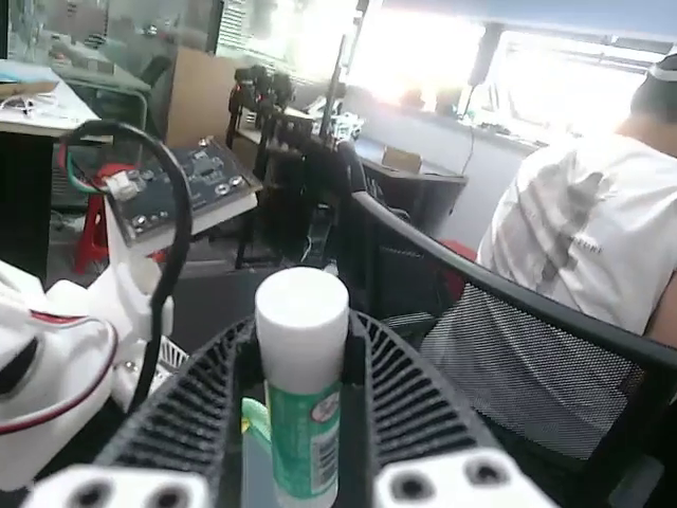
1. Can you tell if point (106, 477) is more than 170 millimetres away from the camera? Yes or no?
No.
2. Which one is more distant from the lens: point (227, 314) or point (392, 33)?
point (392, 33)
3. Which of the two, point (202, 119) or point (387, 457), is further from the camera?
point (202, 119)
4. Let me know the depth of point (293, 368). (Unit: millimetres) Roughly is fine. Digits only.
116
